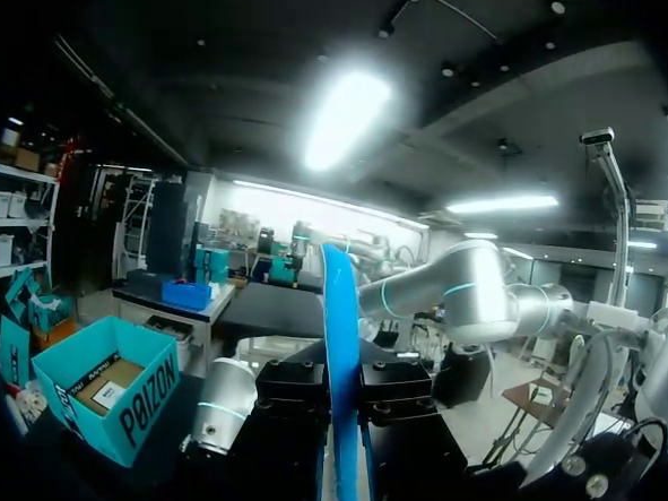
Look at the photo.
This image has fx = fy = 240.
> Check if the point at (193, 250) is closer to camera than the insole @ (341, 356). Answer yes or no.
no
> depth of the point at (442, 136)
Report lengths in metres.
approximately 2.26 metres
> quick q: the point at (445, 362) under 1 metre from the cam? Answer yes or no.
no
